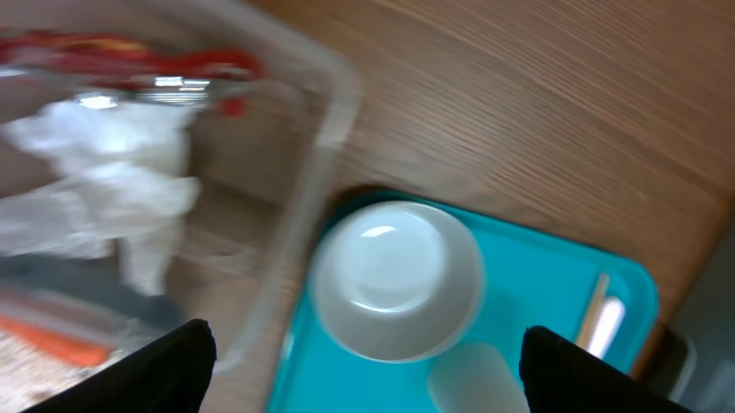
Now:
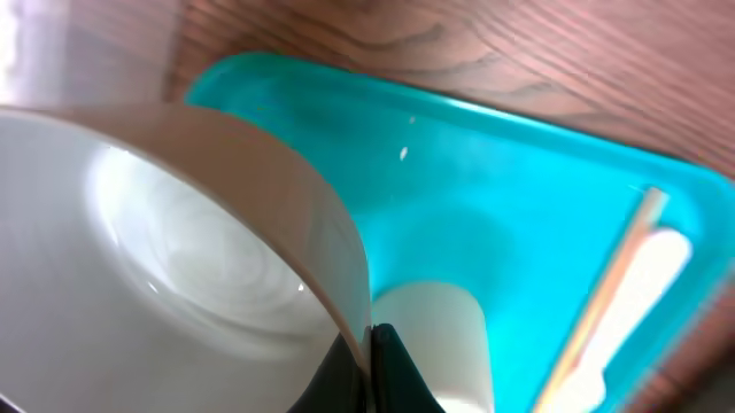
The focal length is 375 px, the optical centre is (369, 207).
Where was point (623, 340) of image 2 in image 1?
hidden
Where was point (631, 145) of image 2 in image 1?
[585, 246]
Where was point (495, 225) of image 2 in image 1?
[509, 303]
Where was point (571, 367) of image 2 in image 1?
hidden
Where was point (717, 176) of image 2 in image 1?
[633, 262]
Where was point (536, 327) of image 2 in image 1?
hidden
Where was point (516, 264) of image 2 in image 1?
[523, 329]
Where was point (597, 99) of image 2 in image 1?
[563, 220]
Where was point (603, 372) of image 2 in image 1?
hidden
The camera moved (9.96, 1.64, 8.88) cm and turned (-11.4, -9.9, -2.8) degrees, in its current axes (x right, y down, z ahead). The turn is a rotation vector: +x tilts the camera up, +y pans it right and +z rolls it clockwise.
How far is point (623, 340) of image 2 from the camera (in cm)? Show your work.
In image 1: hidden, so can't triangulate
Estimated depth ~ 24.2 cm
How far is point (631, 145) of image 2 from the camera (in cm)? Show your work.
In image 1: (585, 246)
Lens distortion: small
With the camera's turn undone = (585, 246) rotated by (11.4, 9.9, 2.8) degrees = (680, 185)
Shift in x = 680 - 631 = 49 px
Pixels from centre = 680 - 369 = 311 px
Depth = (focal length * move right - pixels from centre * move ahead) / shift = (375 * 9.96 - 311 * 8.88) / 49 = (3735 - 2761.68) / 49 = 973.32 / 49 = 19.9 cm
